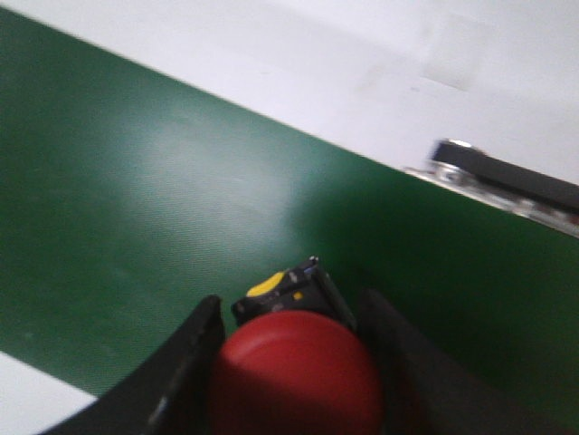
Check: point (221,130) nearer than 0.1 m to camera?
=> No
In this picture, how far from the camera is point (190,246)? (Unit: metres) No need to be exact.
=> 0.21 m
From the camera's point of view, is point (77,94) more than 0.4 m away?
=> No
